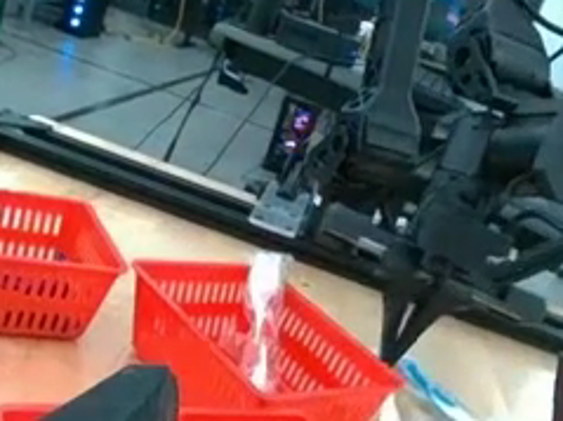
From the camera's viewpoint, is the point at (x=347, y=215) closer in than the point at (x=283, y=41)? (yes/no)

yes

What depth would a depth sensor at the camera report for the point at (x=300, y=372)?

approximately 490 millimetres

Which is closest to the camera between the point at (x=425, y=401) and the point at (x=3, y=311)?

the point at (x=3, y=311)

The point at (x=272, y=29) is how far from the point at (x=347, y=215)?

approximately 915 millimetres

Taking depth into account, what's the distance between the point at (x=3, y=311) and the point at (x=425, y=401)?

approximately 303 millimetres

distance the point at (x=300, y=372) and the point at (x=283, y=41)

approximately 1009 millimetres

